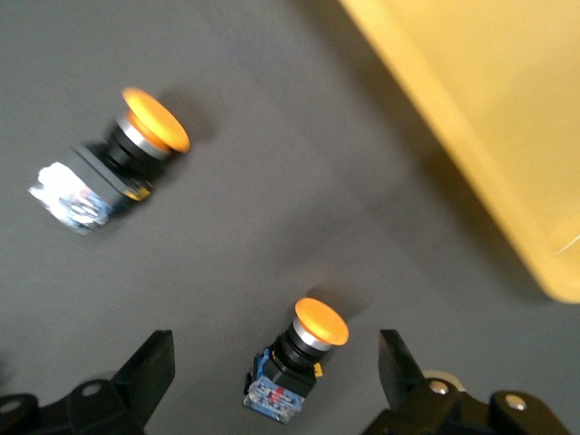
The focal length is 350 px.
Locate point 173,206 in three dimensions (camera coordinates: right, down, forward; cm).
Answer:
(-7.3, -0.8, 21.6)

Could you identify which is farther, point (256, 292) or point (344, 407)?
point (344, 407)

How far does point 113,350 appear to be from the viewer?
23.1cm

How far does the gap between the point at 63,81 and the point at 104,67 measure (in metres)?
0.024

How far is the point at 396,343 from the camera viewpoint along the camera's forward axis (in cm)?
13.3

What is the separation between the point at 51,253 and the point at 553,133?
1.085ft

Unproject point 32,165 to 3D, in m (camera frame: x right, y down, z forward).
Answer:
(-0.152, -0.031, 0.203)

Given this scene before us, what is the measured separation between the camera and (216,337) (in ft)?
0.777

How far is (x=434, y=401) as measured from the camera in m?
0.099

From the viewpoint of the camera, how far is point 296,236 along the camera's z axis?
0.751 ft

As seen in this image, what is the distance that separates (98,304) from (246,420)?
0.132 meters

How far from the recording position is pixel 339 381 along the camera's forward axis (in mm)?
254

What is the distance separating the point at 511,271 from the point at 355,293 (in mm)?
116

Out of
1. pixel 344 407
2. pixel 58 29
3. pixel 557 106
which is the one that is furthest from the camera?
pixel 344 407

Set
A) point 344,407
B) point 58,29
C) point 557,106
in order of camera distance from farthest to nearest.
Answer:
point 344,407
point 557,106
point 58,29

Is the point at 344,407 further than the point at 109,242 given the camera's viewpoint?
Yes

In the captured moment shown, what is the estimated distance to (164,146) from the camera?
0.185 metres

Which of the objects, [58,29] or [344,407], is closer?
[58,29]

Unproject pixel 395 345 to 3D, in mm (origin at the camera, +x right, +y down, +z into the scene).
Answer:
(39, 48, 132)

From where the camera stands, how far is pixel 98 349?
0.752 feet

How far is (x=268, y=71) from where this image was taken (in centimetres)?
20.6

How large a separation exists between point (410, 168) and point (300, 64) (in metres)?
0.095

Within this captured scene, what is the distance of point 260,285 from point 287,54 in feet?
0.474
